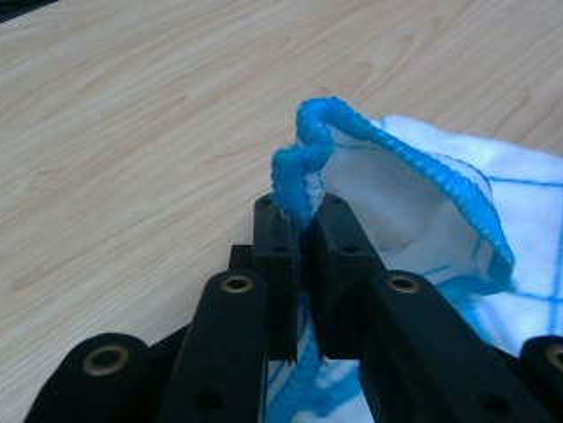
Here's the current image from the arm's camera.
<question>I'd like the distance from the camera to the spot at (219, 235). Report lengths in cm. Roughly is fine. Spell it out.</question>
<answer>nineteen centimetres</answer>
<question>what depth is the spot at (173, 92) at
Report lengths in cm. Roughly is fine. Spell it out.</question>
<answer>twenty-six centimetres</answer>
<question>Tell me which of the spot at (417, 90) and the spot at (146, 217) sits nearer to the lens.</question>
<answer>the spot at (146, 217)</answer>
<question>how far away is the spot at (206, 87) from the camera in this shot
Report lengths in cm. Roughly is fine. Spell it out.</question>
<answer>twenty-six centimetres</answer>
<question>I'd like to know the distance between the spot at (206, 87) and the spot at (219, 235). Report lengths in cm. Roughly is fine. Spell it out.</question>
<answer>twelve centimetres</answer>
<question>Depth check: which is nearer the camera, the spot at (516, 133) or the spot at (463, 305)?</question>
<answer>the spot at (463, 305)</answer>
